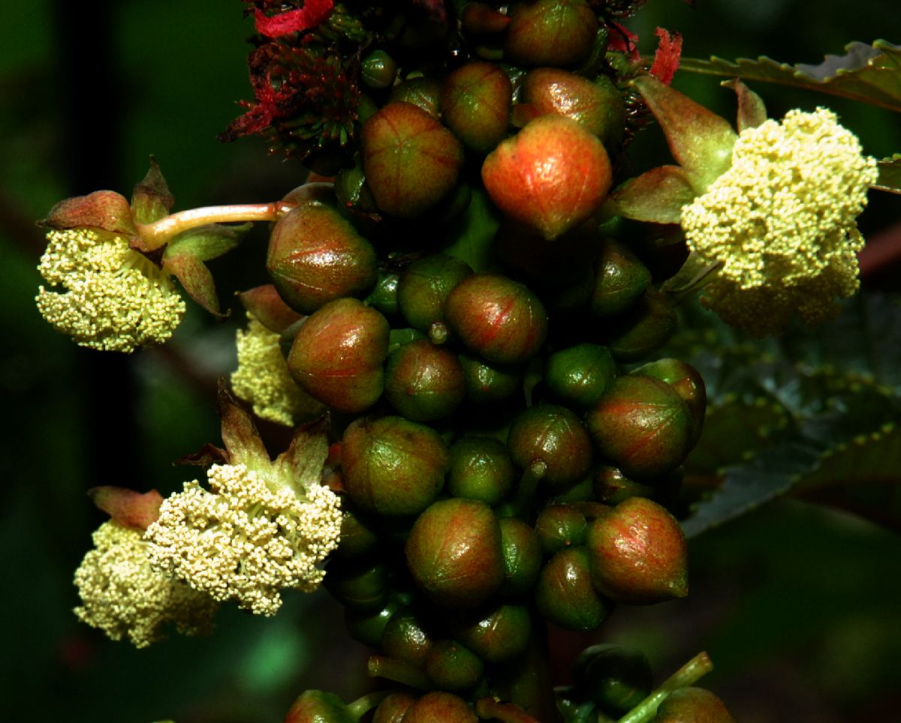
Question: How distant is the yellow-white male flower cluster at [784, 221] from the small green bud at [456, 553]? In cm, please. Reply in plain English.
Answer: As the crow flies, the small green bud at [456, 553] to the yellow-white male flower cluster at [784, 221] is 4cm.

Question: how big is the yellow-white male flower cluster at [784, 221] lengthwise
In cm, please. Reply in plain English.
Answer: At full length, the yellow-white male flower cluster at [784, 221] measures close to 2cm.

